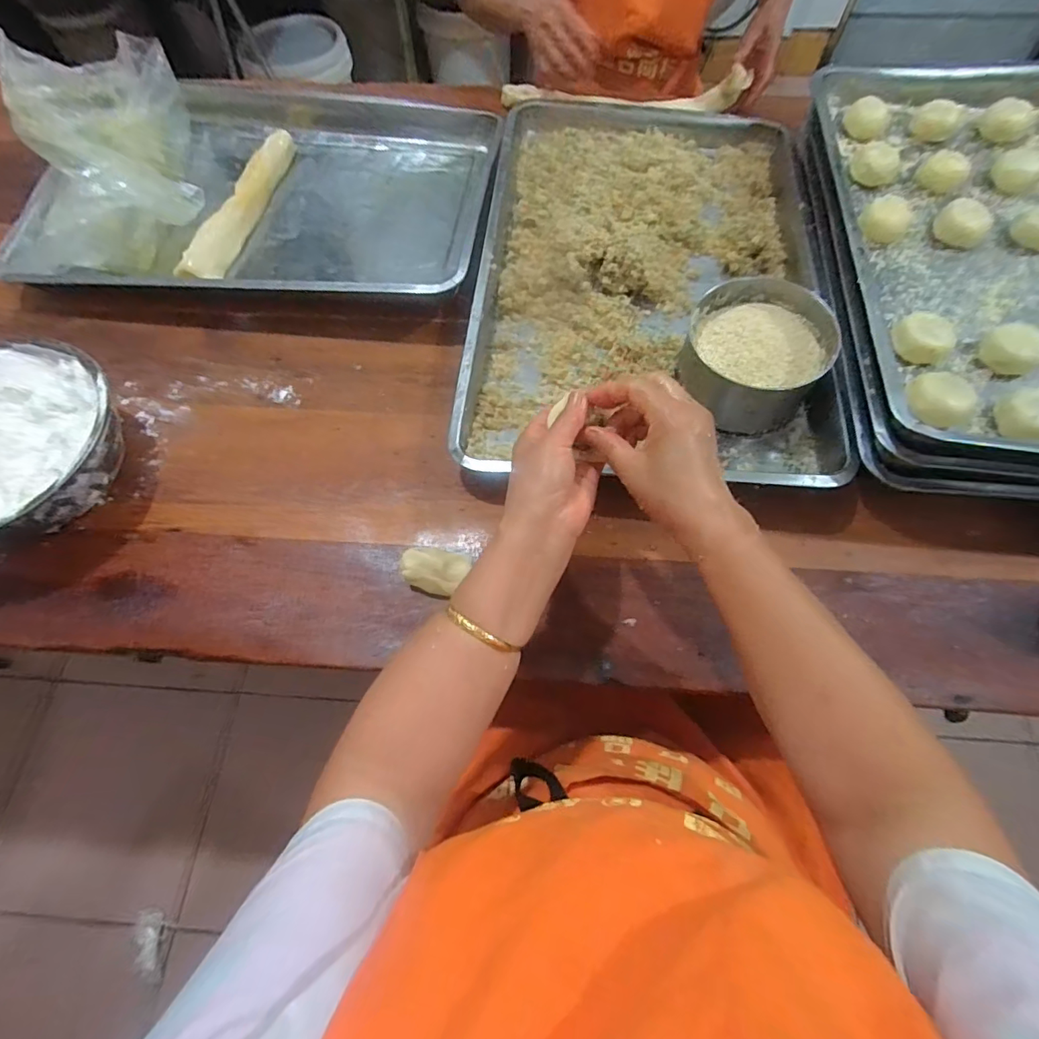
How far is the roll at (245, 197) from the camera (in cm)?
70.1
